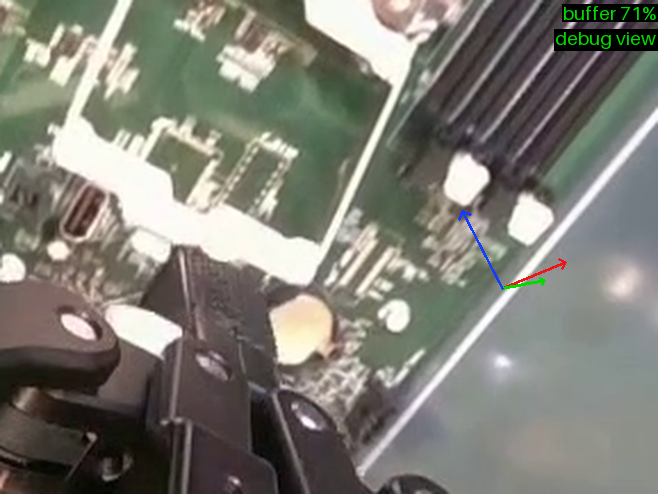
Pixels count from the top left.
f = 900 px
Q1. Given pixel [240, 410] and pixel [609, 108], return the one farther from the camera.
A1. Pixel [609, 108]

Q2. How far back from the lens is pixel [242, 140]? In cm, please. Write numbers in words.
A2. Twenty-one centimetres

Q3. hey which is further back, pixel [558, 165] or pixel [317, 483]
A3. Pixel [558, 165]

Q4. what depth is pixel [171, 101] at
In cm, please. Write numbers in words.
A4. Twenty centimetres

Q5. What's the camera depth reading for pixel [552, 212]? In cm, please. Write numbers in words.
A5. Twenty-two centimetres

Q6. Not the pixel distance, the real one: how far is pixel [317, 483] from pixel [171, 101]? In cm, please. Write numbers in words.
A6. Twelve centimetres

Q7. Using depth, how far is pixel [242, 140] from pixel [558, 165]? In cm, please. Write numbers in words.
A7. Eight centimetres

